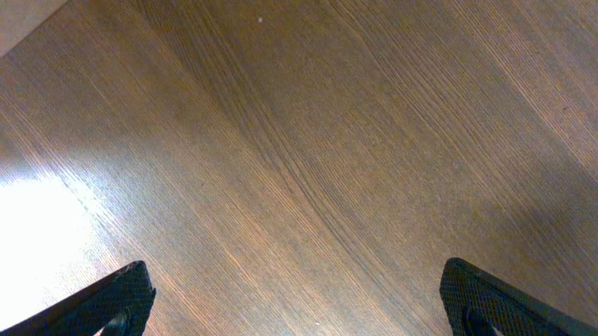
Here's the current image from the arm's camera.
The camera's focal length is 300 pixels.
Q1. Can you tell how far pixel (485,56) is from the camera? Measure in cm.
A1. Close to 34.2 cm.

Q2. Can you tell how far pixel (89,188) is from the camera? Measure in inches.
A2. It's 13.9 in away.

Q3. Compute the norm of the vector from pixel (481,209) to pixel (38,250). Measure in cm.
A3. Somewhere around 51.9 cm.

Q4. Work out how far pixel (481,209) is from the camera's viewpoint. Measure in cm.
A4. Depth: 34.2 cm.

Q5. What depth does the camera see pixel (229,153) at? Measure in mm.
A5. About 349 mm.

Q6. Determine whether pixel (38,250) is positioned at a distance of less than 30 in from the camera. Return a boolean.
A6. True

